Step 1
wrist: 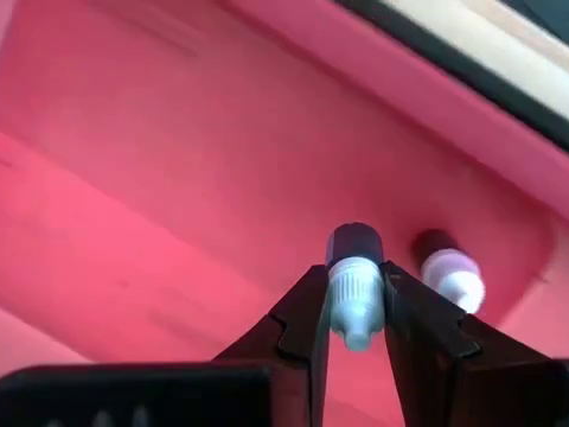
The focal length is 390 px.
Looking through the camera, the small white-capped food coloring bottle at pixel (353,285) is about 9.4cm away.
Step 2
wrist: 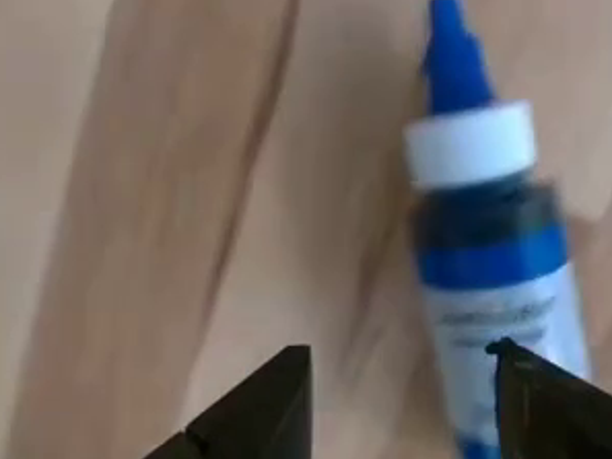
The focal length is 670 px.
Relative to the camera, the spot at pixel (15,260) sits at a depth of 17.2cm.
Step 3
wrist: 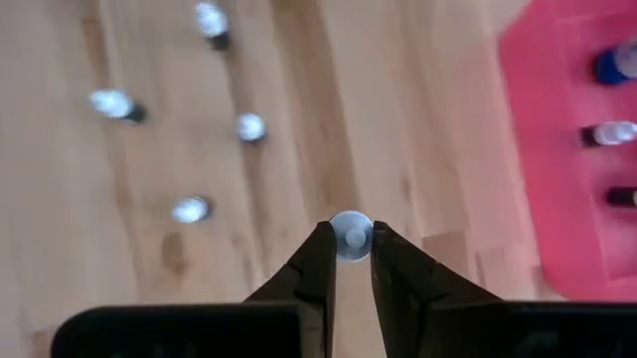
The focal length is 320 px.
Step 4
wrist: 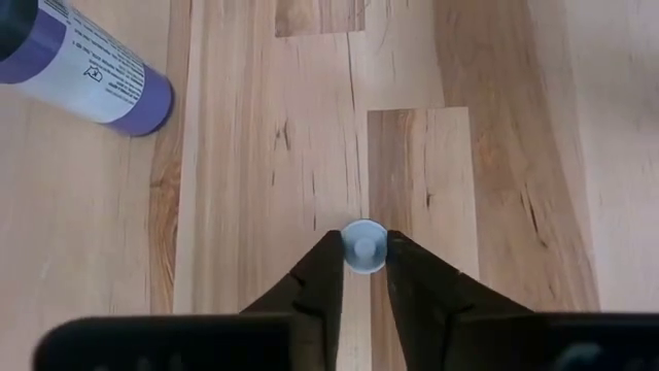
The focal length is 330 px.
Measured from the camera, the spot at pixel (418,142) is 14.5cm away.
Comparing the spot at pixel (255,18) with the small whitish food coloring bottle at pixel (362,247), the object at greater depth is the spot at pixel (255,18).
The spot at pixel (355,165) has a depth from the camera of 14.7cm.
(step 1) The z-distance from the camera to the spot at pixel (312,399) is 6.6cm.
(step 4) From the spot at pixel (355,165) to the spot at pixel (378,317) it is 6.5cm.
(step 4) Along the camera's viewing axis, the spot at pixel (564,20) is 14.6cm out.
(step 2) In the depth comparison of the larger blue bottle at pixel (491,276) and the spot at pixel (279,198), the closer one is the larger blue bottle at pixel (491,276).
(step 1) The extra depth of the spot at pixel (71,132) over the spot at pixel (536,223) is 3.0cm.
